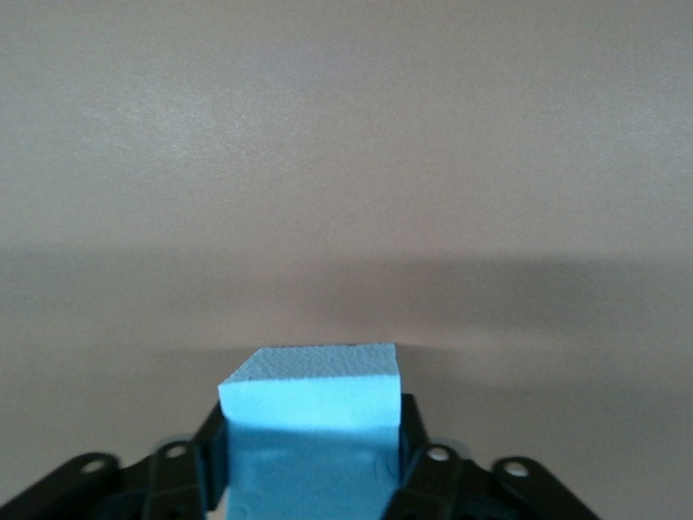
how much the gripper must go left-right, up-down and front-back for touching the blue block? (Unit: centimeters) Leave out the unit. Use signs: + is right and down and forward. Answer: [-0.2, -1.5, -2.9]
